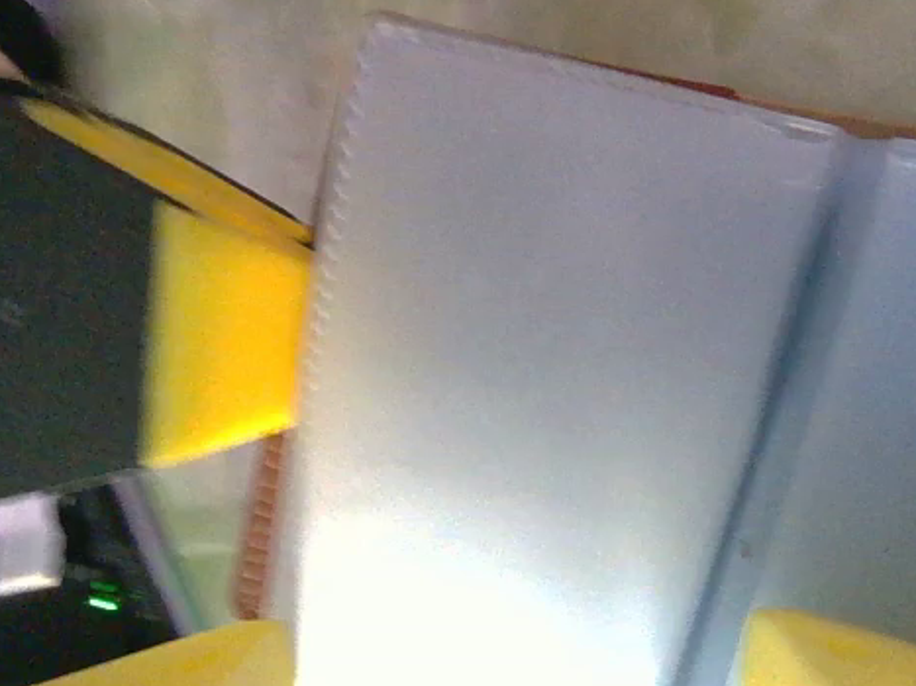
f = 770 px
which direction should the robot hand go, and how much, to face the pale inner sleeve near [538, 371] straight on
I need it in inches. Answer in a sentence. In the plane perpendicular to the gripper's axis, the tool must move to align with the pale inner sleeve near [538, 371] by 0.1 inches to the right and 1.2 inches up.
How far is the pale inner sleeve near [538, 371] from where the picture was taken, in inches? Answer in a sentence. The camera sees the pale inner sleeve near [538, 371] at a depth of 3.8 inches.
